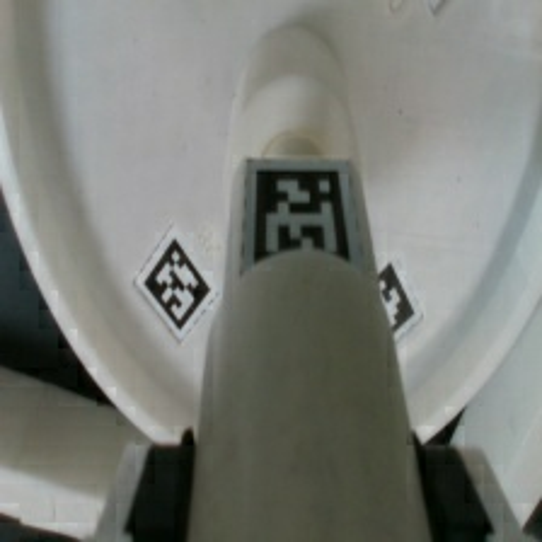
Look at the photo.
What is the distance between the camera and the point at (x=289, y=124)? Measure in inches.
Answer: I'd estimate 4.3 inches.
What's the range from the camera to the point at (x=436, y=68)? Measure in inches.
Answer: The camera is 5.1 inches from the point at (x=436, y=68).
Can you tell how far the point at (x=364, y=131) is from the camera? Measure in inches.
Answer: It's 5.4 inches away.
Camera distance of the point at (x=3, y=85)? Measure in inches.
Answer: I'd say 5.0 inches.
